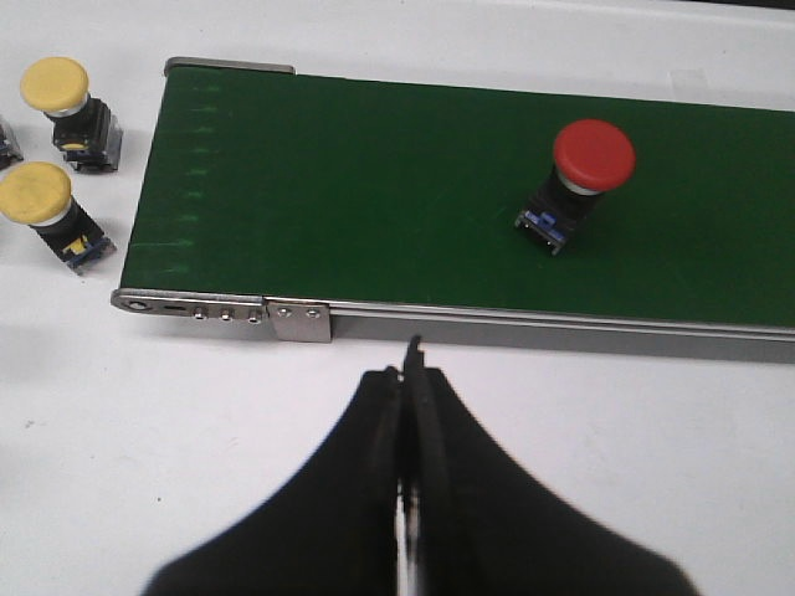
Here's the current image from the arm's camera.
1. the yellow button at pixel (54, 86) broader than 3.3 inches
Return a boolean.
false
